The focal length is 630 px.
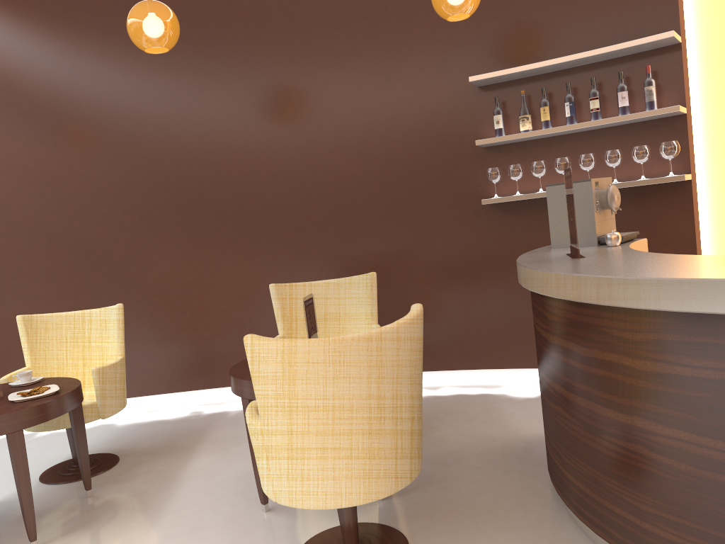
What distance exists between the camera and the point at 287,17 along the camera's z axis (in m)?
4.98

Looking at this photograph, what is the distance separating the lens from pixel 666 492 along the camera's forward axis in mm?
2017

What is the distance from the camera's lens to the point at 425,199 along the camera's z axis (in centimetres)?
489

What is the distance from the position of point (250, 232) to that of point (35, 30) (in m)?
2.38

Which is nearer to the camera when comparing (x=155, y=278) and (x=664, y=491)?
(x=664, y=491)

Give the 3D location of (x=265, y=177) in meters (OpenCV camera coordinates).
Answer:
(-0.79, -0.77, 5.13)

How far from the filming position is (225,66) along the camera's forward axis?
508 cm

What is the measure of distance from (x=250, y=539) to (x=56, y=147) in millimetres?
3805

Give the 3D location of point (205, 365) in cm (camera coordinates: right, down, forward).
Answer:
(-133, 80, 532)

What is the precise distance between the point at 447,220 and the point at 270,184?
1470mm

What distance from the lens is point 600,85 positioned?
14.1 feet

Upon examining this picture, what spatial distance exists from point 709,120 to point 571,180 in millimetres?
2660

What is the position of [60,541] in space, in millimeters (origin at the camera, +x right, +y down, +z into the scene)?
(-1470, 1312, 3057)

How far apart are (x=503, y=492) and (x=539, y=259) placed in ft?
3.71

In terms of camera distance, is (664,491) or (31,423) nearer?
(664,491)

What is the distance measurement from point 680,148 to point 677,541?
273 centimetres

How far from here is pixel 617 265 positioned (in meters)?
2.28

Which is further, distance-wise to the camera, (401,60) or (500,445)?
(401,60)

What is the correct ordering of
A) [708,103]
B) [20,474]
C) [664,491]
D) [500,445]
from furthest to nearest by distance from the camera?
1. [708,103]
2. [500,445]
3. [20,474]
4. [664,491]

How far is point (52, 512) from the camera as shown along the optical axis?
3412 mm

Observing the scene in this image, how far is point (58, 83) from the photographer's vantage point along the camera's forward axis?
5132 millimetres

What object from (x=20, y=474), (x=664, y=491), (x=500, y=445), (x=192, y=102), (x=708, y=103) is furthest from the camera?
(x=192, y=102)

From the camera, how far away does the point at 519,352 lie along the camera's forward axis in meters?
4.78
